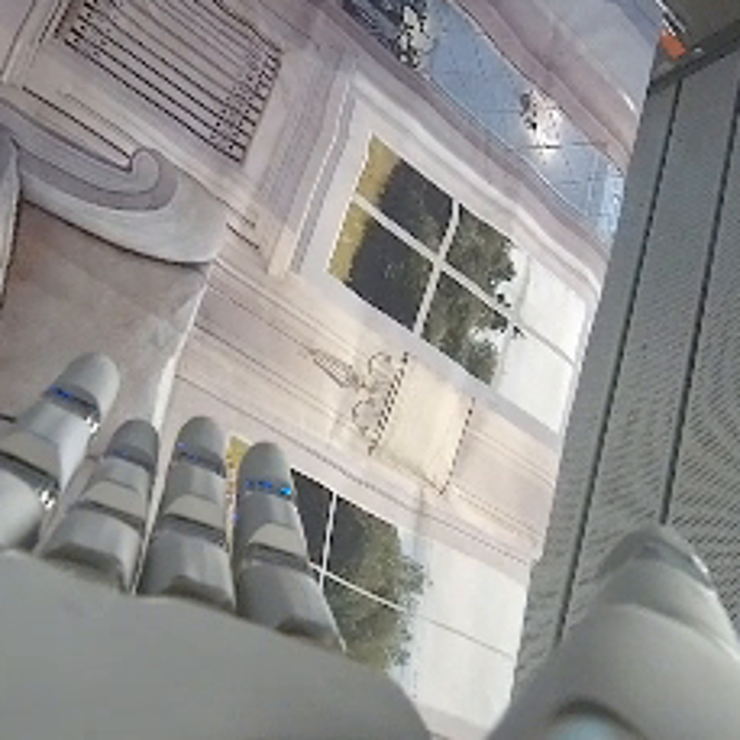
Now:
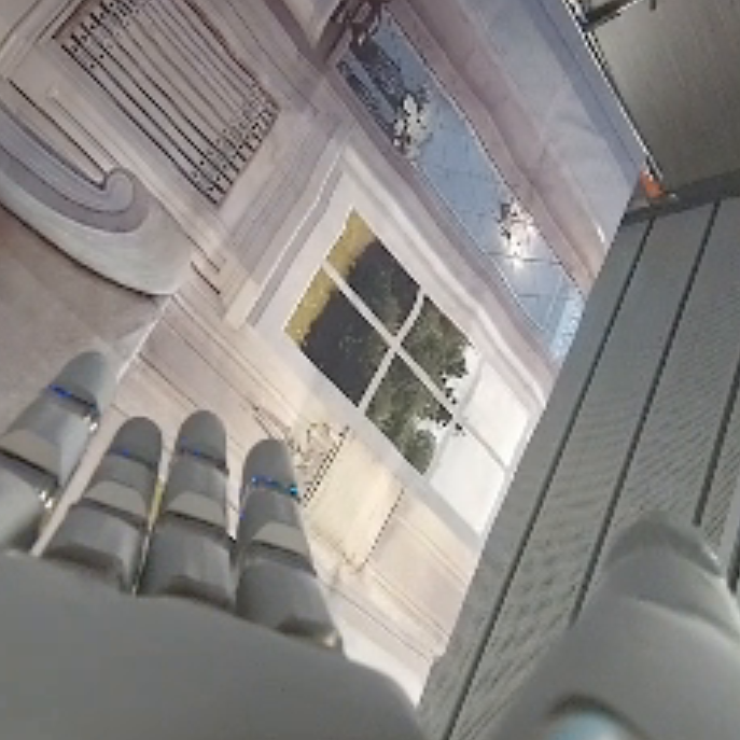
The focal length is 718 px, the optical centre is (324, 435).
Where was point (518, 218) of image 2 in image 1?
[541, 106]
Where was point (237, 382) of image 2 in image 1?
[291, 331]
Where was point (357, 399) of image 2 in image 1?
[410, 323]
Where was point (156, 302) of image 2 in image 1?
[201, 269]
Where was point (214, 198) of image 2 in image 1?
[236, 156]
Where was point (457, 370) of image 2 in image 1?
[506, 273]
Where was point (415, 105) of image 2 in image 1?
[415, 15]
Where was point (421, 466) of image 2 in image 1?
[487, 377]
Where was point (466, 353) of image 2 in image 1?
[513, 255]
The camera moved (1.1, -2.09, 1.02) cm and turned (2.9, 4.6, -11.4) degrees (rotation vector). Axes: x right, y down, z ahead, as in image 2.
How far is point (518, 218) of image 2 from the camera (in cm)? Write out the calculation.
Match in image 1: (541, 106)
Lens distortion: small, but non-square pixels can throw off triangulation
Depth ≈ 89.6 cm
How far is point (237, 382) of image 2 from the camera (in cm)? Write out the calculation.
Match in image 1: (291, 331)
Lens distortion: small, but non-square pixels can throw off triangulation
Depth ≈ 69.4 cm
